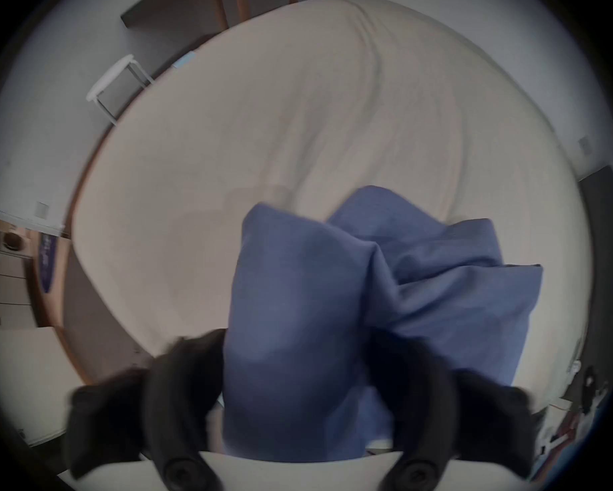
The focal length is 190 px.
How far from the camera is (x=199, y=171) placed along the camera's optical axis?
0.174 meters

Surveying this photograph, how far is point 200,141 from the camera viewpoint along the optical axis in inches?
6.70

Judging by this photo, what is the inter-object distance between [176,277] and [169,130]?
181mm

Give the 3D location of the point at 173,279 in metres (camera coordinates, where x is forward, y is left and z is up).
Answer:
(0.181, 0.153, -0.039)

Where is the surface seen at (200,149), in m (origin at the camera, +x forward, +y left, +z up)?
(0.172, 0.117, 0.107)

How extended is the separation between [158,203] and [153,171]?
0.142 ft

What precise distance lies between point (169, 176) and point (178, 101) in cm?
11.0

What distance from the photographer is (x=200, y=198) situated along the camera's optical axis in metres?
0.178

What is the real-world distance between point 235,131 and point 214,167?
0.045m

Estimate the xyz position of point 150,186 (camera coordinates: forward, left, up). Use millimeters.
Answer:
(168, 185, 71)

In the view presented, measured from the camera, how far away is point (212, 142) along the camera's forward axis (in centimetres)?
17.2

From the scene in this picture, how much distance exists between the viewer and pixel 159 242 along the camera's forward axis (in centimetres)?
17.5

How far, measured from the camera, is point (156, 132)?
162 millimetres

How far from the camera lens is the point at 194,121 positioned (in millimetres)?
166

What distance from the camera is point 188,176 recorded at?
173 mm

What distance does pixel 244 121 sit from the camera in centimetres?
17.3

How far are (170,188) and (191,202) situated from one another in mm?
34
